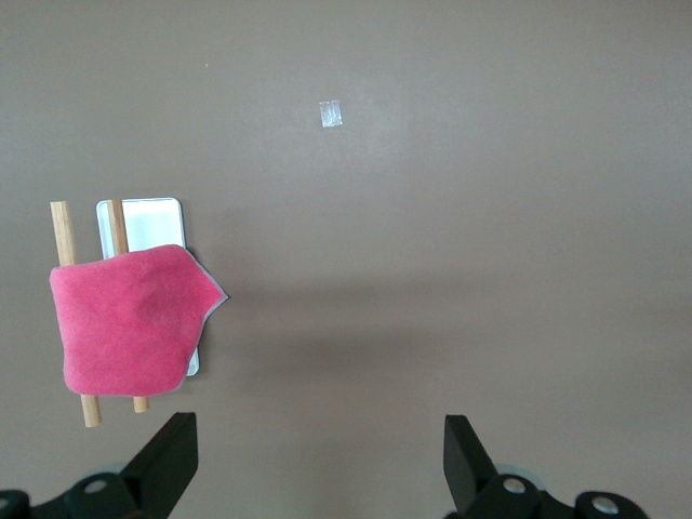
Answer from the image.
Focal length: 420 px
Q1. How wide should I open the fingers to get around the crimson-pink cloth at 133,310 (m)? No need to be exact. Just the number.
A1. 0.17

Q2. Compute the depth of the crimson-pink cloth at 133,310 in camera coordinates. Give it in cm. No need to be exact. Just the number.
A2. 45

